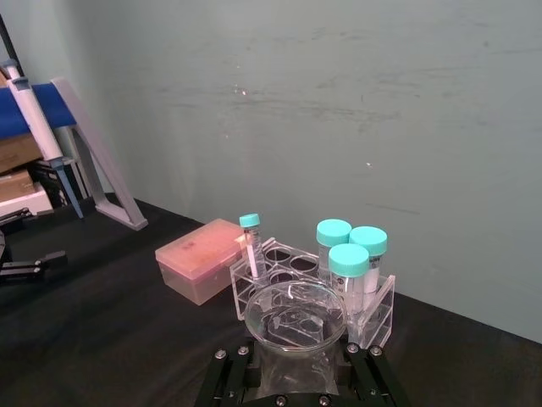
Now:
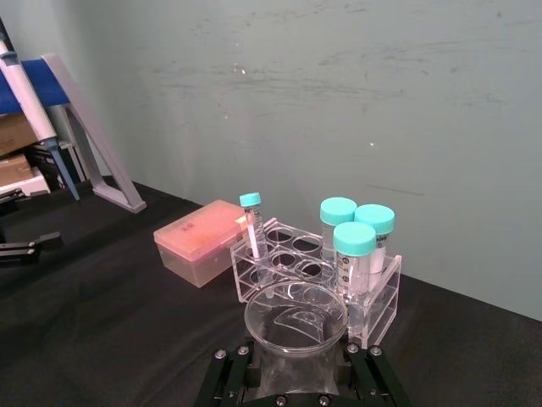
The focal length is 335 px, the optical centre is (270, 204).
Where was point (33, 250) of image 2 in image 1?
[39, 269]
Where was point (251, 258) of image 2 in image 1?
[249, 277]
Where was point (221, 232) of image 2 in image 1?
[221, 251]
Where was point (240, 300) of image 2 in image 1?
[239, 318]
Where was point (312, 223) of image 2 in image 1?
[310, 242]
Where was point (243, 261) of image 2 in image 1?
[242, 280]
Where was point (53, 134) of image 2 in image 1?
[60, 154]
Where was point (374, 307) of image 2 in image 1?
[369, 325]
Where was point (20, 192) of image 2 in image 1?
[27, 212]
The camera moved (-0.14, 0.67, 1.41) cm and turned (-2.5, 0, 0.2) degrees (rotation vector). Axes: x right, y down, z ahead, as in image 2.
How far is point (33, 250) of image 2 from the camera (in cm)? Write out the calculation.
Same point in image 1: (39, 269)
Lens distortion: small
Without the rotation = (39, 269) rotated by (2.5, 0, -0.2) degrees = (41, 255)
Shift in x = 41 - 33 = 8 px, too small to triangulate
Depth ~ 33.5 cm
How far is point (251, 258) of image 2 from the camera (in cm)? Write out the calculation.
Same point in image 1: (249, 277)
Lens distortion: small
Without the rotation = (249, 277) rotated by (2.5, 0, -0.2) degrees = (249, 262)
Shift in y = 262 - 258 = 4 px, too small to triangulate
Depth ~ 35.5 cm
